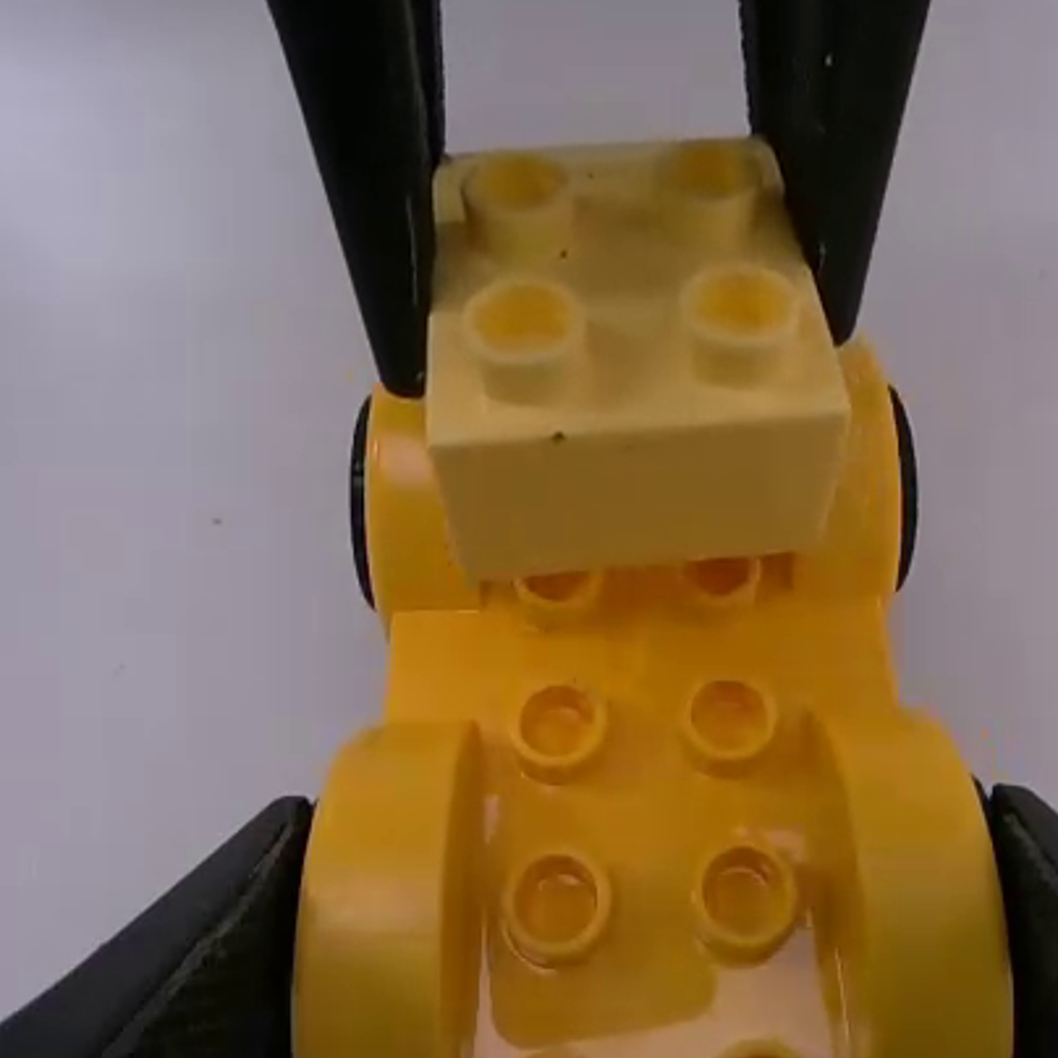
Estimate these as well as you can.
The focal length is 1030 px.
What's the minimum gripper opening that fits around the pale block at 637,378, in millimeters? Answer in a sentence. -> The pale block at 637,378 has a width of 33mm.
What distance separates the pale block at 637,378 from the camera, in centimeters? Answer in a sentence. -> The pale block at 637,378 lies at roughly 8.3cm from the camera.
